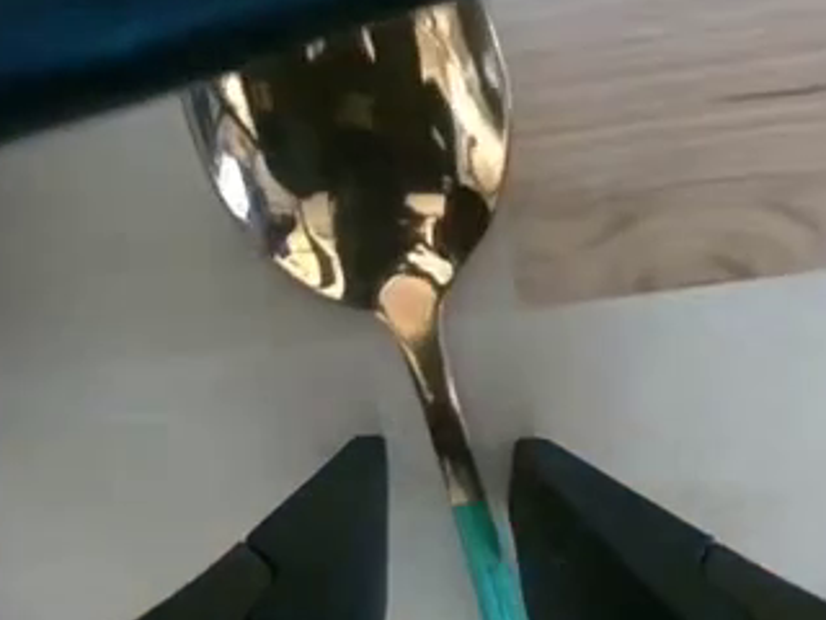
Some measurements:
how much to move the arm left or right and up or down so it lines up with the green-handled spoon near x=349, y=133
Report lengths in m. No need to be exact. Format: JSON Positive means right and up. -> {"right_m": -0.01, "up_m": 0.04}
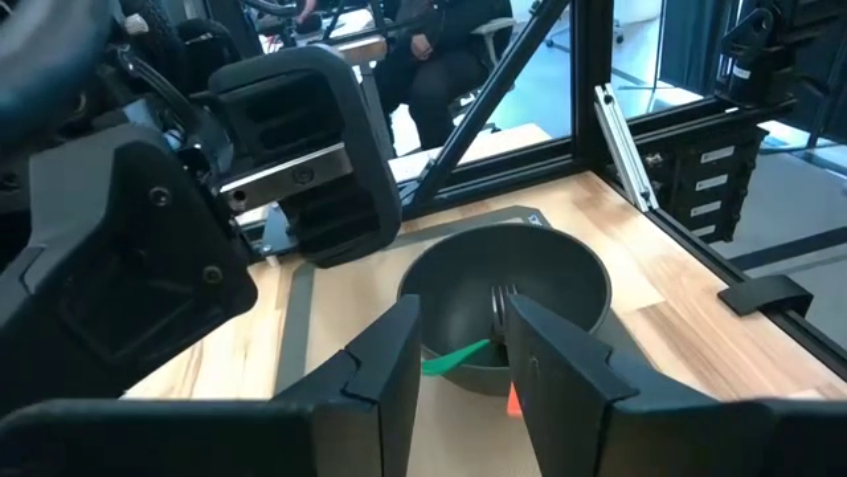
how much to move the arm left or right and up or down so it lines up with the green-handled spoon near x=437, y=366
Report lengths in m. No need to be exact. Format: JSON Use signs: + is right and up. -> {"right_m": 0.00, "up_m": -0.10}
